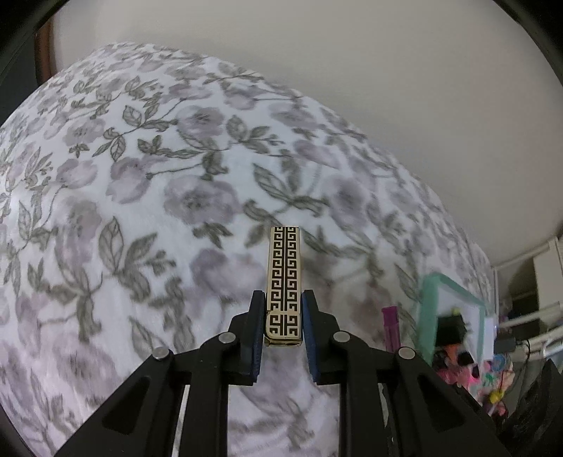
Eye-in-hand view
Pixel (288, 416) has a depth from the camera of 147mm.
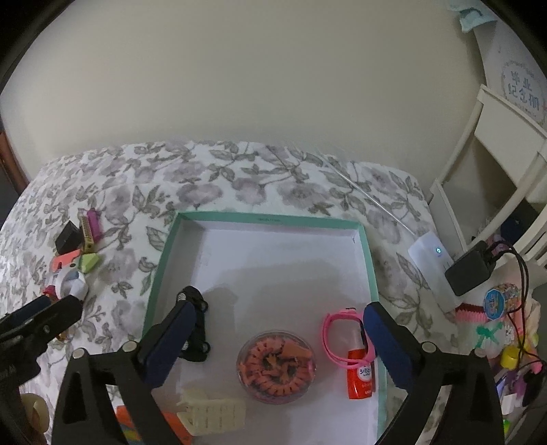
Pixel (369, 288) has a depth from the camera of 213mm.
